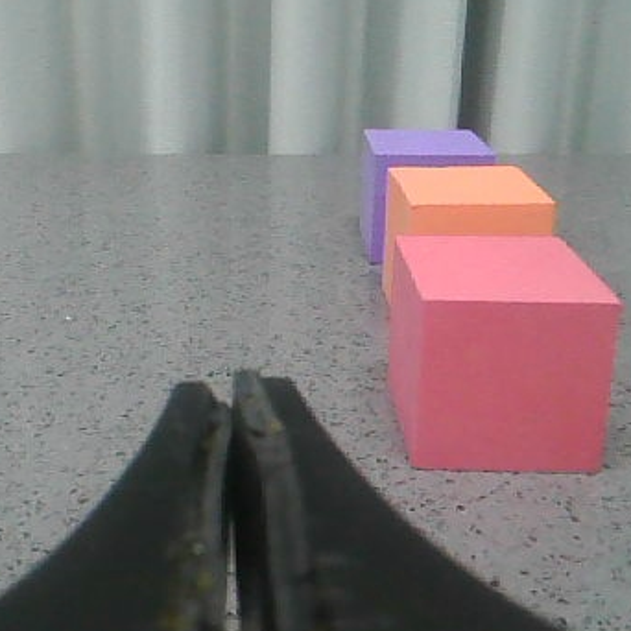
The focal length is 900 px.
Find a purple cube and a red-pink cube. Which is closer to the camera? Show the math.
Purple cube: at (388, 146), depth ≈ 46.9 cm
Red-pink cube: at (504, 320), depth ≈ 27.5 cm
Compare the depths: 27.5 < 46.9
Closer to the camera: red-pink cube
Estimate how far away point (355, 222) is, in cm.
53.9
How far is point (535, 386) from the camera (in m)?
0.282
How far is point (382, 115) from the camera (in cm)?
72.1
